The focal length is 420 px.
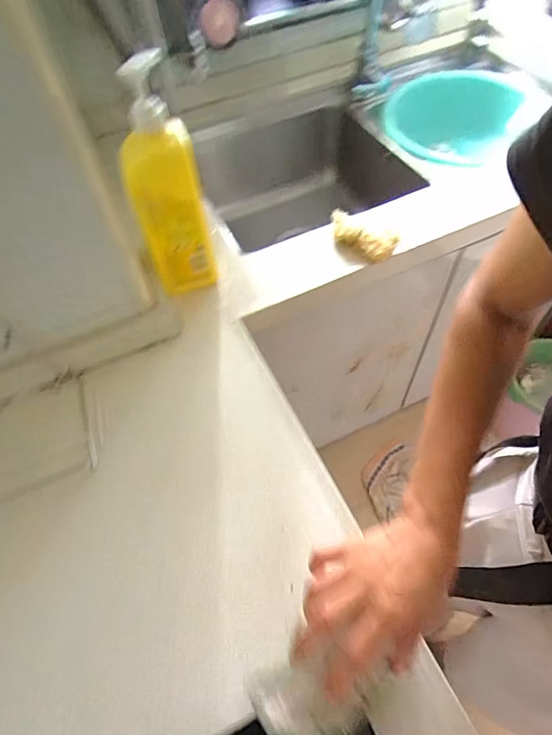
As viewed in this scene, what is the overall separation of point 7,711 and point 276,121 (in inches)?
41.86

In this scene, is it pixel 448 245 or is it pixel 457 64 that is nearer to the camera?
pixel 448 245

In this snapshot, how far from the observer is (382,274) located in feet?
2.23

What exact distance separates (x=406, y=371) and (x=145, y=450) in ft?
2.60

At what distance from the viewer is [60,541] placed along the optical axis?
446 millimetres

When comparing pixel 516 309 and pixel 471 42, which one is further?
pixel 471 42

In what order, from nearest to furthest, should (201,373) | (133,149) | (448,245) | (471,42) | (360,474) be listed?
(133,149), (201,373), (448,245), (471,42), (360,474)

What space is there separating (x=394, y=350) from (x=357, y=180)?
1.594 ft

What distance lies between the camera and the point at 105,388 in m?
0.54

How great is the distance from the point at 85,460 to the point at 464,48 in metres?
1.20

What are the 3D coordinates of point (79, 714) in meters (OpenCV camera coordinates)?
(-0.170, 0.300, 0.367)

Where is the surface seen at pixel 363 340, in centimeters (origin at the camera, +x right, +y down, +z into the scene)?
(17.8, -5.4, 86.5)

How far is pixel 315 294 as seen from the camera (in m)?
0.64

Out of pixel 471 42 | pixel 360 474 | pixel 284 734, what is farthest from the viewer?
pixel 360 474

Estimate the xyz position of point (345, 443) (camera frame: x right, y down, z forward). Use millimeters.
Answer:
(211, 231, 1285)

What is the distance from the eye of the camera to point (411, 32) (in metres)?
0.94

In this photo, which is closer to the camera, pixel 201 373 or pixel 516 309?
pixel 516 309

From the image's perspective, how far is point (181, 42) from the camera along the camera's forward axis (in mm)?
717

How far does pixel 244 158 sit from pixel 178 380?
707mm

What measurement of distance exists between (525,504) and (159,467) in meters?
0.38

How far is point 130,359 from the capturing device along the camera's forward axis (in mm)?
564

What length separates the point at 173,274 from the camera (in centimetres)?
59.9

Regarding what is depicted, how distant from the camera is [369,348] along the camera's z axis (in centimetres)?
91.1
